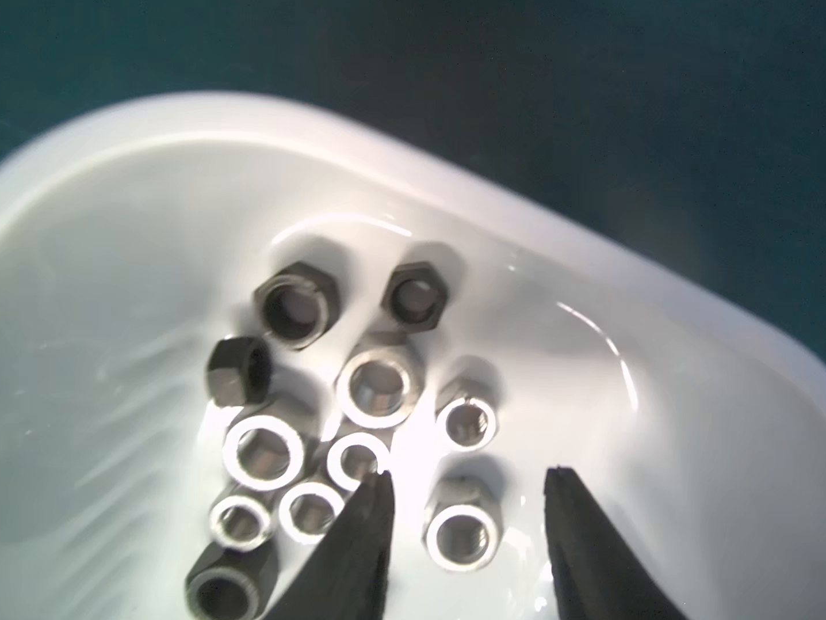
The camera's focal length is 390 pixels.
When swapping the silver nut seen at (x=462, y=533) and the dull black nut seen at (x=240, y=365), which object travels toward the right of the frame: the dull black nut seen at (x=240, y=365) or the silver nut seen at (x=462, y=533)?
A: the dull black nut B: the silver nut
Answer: A
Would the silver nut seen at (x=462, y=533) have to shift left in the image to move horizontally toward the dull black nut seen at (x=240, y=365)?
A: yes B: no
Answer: A
